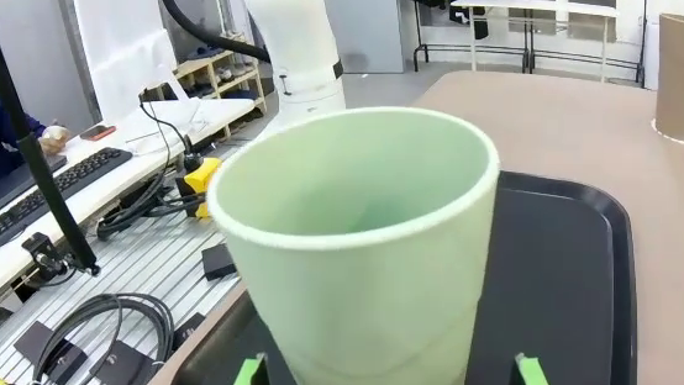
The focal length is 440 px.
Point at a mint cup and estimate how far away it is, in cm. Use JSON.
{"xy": [353, 216], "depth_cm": 18.1}
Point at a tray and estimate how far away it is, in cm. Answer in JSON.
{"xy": [556, 305], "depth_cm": 27.9}
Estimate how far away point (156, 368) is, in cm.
43.9
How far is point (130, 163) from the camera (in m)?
0.823
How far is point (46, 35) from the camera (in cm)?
217.7
